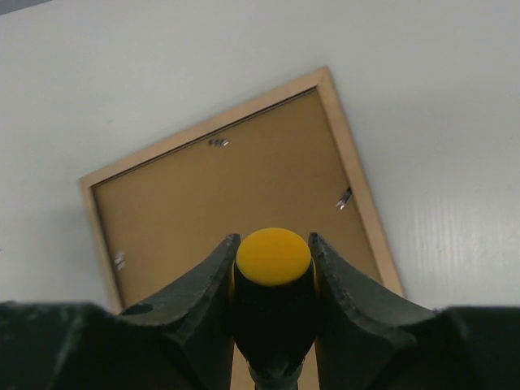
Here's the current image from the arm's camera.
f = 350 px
Figure out whether the small metal clip at pixel column 345, row 197 or the yellow cap is nearer the camera.

In this photo, of the yellow cap and the small metal clip at pixel column 345, row 197, the one closer to the camera is the yellow cap.

Estimate the yellow cap's real width, not how big it looks in the image. (Unit: centimeters)

To fit around the yellow cap, the fingers should spread 2.2 cm.

Length of the straight line joining the yellow cap at pixel column 274, row 256 and the small metal clip at pixel column 345, row 197 (centimeters)?

The yellow cap at pixel column 274, row 256 and the small metal clip at pixel column 345, row 197 are 24.8 cm apart.

